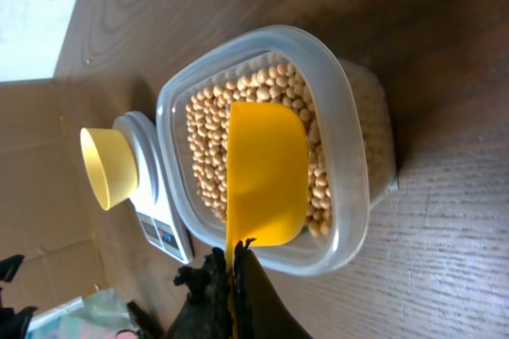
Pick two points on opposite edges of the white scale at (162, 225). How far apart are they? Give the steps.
Real span ≈ 22.0 cm
Edges: (127, 113), (170, 256)
Span in pixels = √((170 − 127)² + (256 − 113)²) = 149 px
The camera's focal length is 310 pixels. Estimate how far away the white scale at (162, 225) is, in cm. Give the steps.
Depth = focal length × real span / span in pixels = 310 × 22.0 / 149 = 45.8 cm
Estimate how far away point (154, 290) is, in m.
0.649
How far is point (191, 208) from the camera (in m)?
0.237
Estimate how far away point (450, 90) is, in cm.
14.0
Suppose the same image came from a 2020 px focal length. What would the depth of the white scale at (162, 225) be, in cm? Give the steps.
Depth = focal length × real span / span in pixels = 2020 × 22.0 / 149 = 298.3 cm
